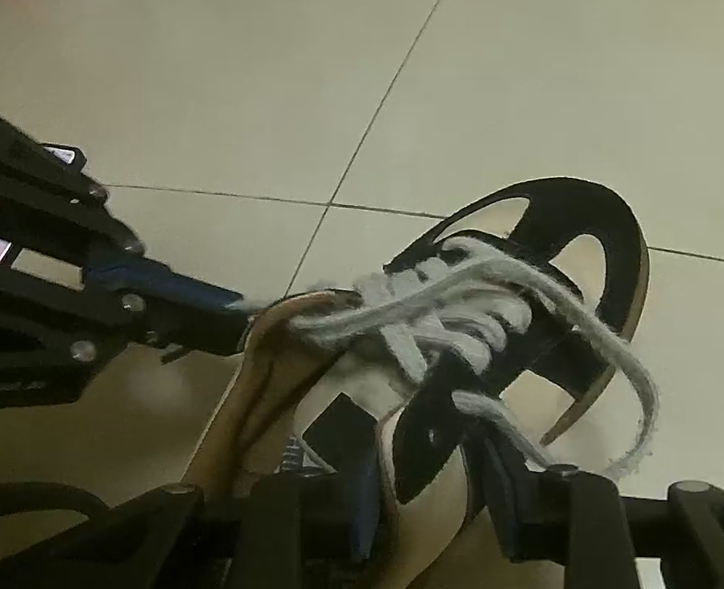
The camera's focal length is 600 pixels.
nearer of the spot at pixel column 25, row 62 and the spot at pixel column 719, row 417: the spot at pixel column 719, row 417
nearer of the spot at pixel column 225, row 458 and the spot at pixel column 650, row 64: the spot at pixel column 225, row 458
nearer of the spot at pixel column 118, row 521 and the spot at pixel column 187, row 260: the spot at pixel column 118, row 521
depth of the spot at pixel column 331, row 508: 8.8 cm
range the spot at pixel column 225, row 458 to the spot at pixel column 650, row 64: 34.3 cm
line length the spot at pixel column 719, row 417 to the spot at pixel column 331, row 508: 20.0 cm
